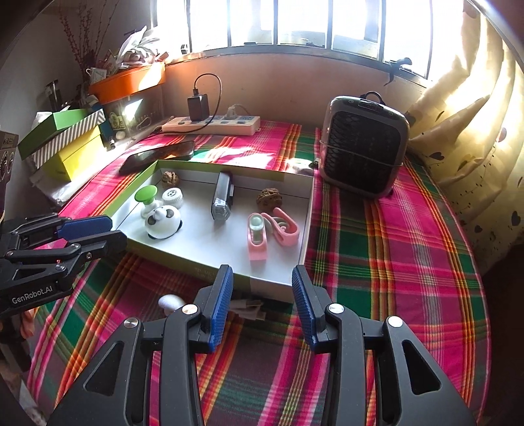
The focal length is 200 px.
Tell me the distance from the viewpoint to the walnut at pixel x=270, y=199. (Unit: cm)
22.9 cm

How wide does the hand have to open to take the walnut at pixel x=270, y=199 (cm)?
3.0 cm

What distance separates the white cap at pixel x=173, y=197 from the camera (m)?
0.240 m

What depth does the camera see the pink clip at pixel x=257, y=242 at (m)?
0.193 m

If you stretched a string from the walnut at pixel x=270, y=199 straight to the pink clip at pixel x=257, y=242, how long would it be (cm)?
5.9 cm

